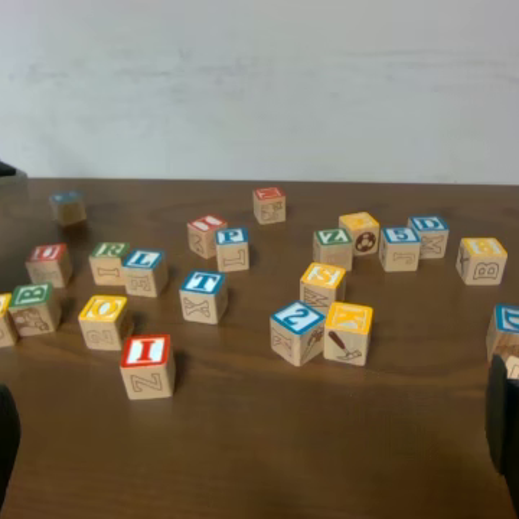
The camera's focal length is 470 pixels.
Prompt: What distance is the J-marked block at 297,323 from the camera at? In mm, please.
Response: 324 mm

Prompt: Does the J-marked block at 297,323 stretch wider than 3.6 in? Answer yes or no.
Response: No

